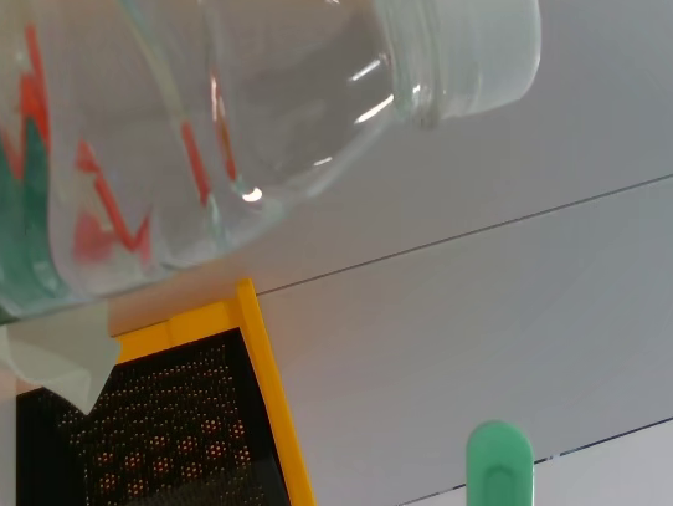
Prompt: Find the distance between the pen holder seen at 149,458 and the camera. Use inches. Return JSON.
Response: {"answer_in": 12.9}

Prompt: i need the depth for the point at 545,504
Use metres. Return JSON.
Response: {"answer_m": 0.837}

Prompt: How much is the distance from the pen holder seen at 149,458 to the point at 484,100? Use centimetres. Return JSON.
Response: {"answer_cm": 25.0}

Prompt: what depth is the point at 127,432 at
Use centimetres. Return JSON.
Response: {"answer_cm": 33.7}

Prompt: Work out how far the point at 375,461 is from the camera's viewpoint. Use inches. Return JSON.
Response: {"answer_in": 30.2}

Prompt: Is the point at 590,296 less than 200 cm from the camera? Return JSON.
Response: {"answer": true}

